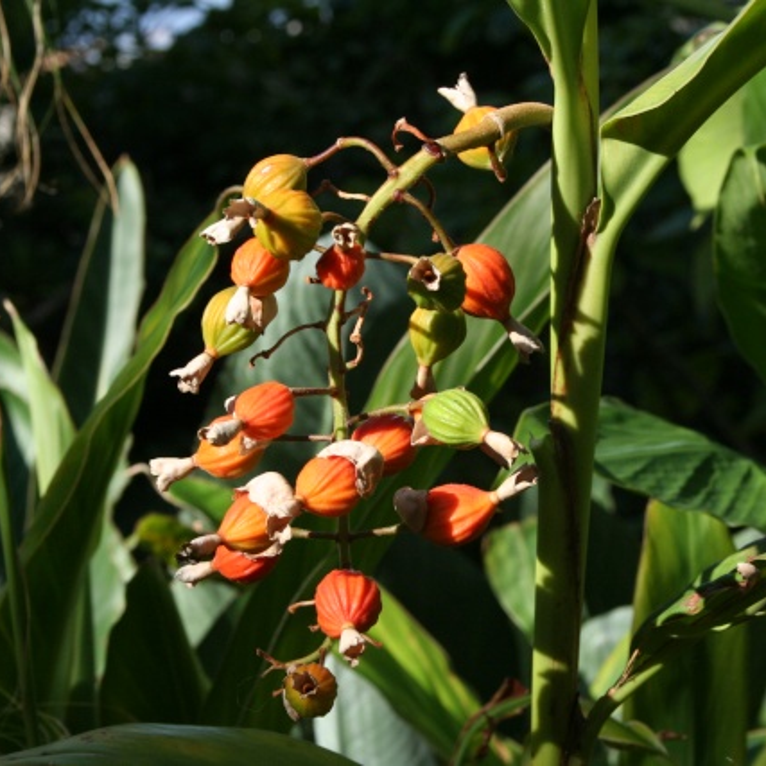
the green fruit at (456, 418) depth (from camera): 64.2 cm
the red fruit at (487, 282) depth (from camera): 66.5 cm
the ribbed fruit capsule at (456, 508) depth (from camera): 66.9 cm
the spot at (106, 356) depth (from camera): 132.2 cm
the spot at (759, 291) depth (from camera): 97.6 cm
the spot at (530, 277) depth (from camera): 89.8 cm
